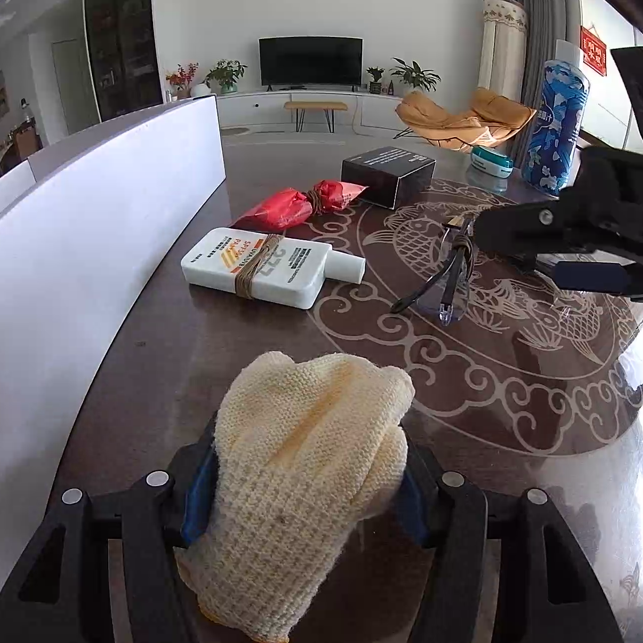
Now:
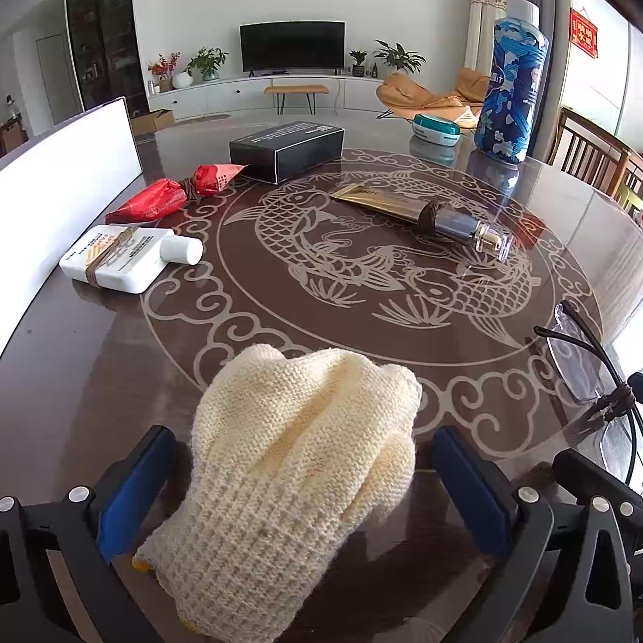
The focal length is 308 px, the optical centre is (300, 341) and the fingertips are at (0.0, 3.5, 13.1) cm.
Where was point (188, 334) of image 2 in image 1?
[380, 355]
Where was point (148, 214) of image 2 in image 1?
[280, 223]
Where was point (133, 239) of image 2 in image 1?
[282, 249]
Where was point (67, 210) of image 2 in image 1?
[165, 207]
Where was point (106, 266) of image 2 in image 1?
[264, 275]
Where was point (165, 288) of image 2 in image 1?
[335, 306]
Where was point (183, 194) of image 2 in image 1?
[310, 208]
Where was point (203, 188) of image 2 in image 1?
[330, 204]
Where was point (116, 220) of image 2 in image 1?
[245, 225]
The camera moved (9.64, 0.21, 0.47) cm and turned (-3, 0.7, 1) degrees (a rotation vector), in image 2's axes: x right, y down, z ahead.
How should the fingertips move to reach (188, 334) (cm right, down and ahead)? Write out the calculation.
Match in image 1: (380, 355)
Lens distortion: small
Without the rotation = (380, 355) rotated by (3, -0.7, -1) degrees = (376, 337)
Shift in x = 376 - 188 = 188 px
Pixels from centre = 376 - 300 = 76 px
Depth = (focal length * move right - pixels from centre * move ahead) / shift = (308 * 9.64 - 76 * 0.47) / 188 = (2969.12 - 35.72) / 188 = 2933.4 / 188 = 15.6 cm
Right of the camera ≈ -6.0 cm
Down from the camera ≈ -0.4 cm
From the fingertips = (right, down, depth) - fingertips = (-6.0, -0.4, 15.6) - (0.0, 3.5, 13.1) = (-6.0, -3.9, 2.5) cm
Would the fingertips close on that exact spot? no
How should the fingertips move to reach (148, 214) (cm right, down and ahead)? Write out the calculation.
Match in image 1: (280, 223)
Lens distortion: too large to triangulate
Estimated depth ≈ 19.8 cm
Right of the camera ≈ -11.5 cm
Down from the camera ≈ -9.7 cm
From the fingertips = (right, down, depth) - fingertips = (-11.5, -9.7, 19.8) - (0.0, 3.5, 13.1) = (-11.5, -13.2, 6.7) cm
Would the fingertips close on that exact spot? no
